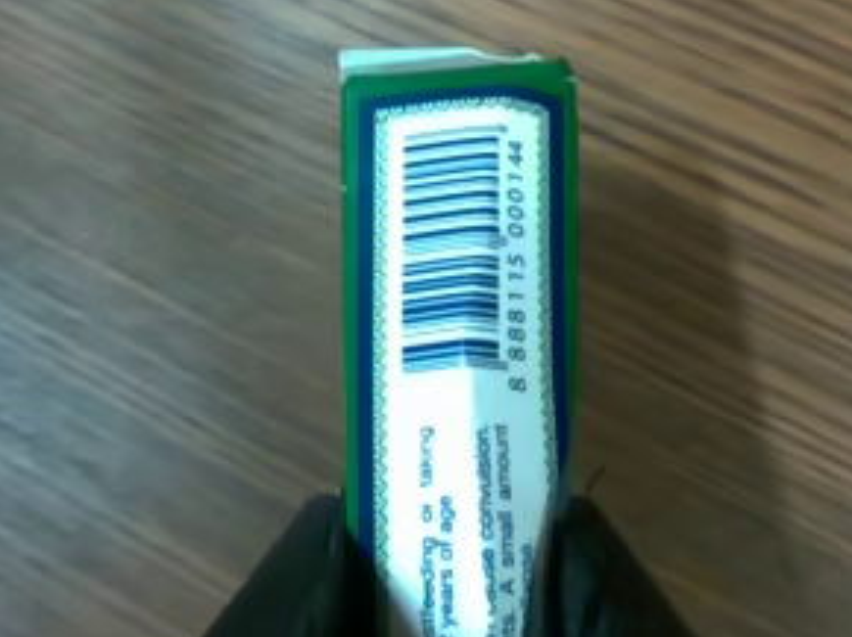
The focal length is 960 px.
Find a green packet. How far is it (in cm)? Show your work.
Pixel: (453, 115)
Endpoints: (348, 386), (575, 383)
Apparent size = sqrt((575 - 348)^2 + (386 - 383)^2) = 227 px
Real size ≈ 2.0 cm
Distance from the camera = focal length * real size / apparent size = 960 * 2.0 / 227 = 8.5 cm
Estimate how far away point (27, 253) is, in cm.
14.9
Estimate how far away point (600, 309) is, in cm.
13.0
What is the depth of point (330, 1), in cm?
13.7
